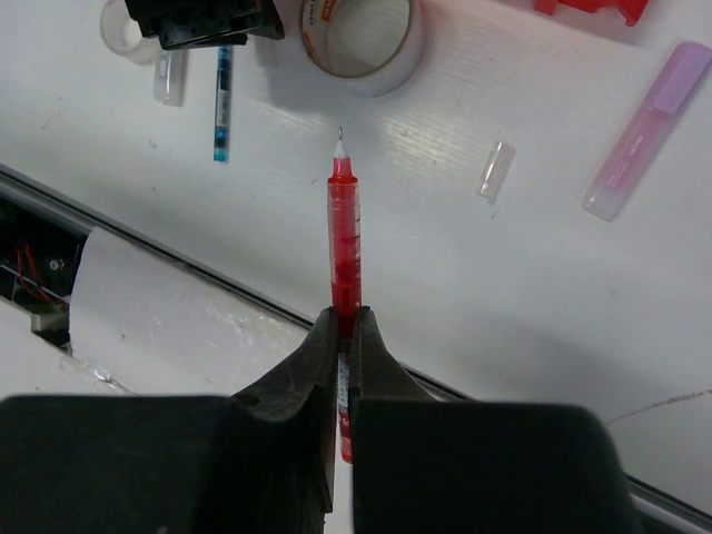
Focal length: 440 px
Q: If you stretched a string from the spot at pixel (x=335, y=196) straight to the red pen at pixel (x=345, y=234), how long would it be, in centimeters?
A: about 1.2 cm
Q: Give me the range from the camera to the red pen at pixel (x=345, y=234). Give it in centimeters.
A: about 13.0 cm
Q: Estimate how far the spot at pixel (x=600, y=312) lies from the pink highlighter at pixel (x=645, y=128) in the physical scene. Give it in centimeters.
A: about 12.8 cm
